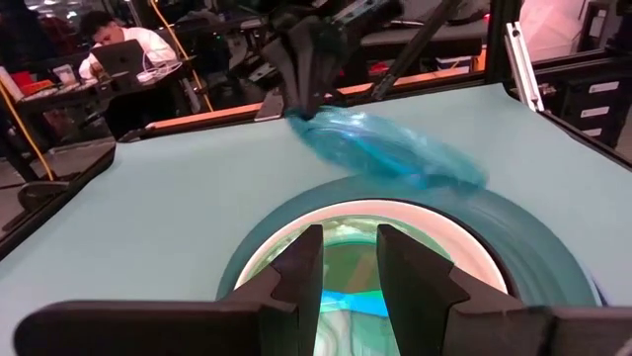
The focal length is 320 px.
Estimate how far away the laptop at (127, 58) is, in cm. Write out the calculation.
Physical span: about 28.3 cm
Opposite edges: (101, 64), (143, 55)
Span in the image = sqrt((143 - 101)^2 + (64 - 55)^2) = 43 px
Distance = focal length * physical span / span in the image = 320 * 28.3 / 43 = 210.6 cm
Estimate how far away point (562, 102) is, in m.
0.57
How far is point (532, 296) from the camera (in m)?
0.21
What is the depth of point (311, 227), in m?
0.10
